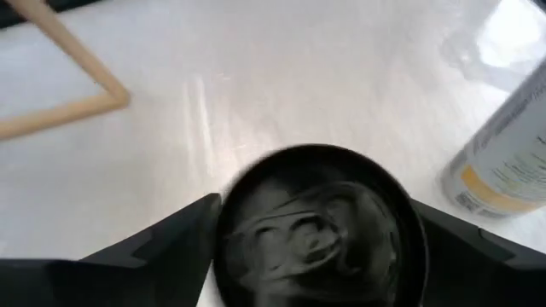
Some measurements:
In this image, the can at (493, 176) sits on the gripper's right.
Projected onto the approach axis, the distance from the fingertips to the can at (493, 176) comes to 0.052 meters.
